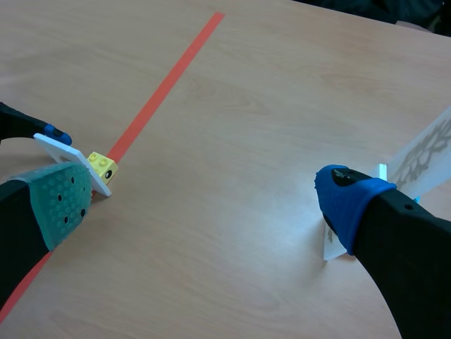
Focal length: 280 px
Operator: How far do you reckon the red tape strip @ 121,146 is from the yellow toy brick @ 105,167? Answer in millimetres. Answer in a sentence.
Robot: The real-world distance between the red tape strip @ 121,146 and the yellow toy brick @ 105,167 is approximately 48 millimeters.
